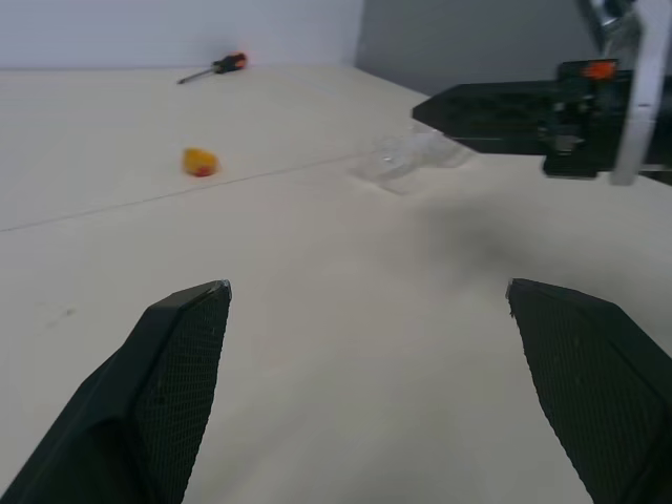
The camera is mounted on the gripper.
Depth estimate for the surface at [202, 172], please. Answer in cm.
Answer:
38.1
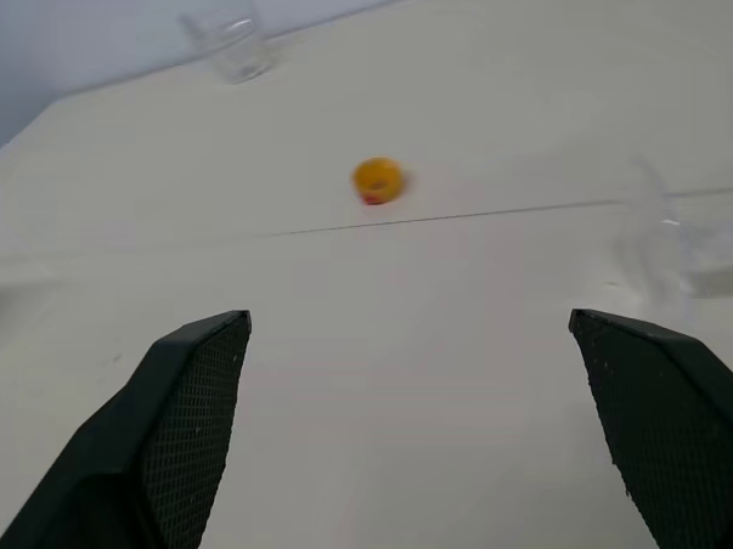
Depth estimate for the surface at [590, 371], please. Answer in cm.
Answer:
9.7
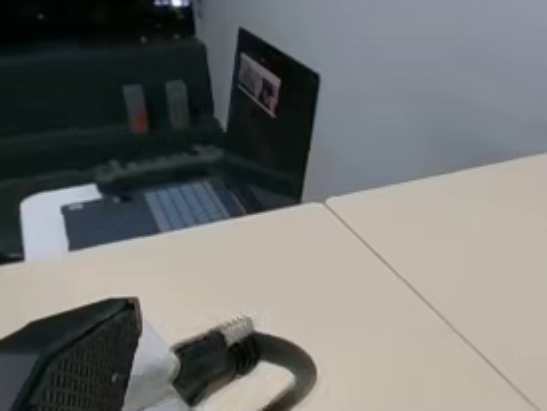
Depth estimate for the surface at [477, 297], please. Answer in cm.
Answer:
54.8
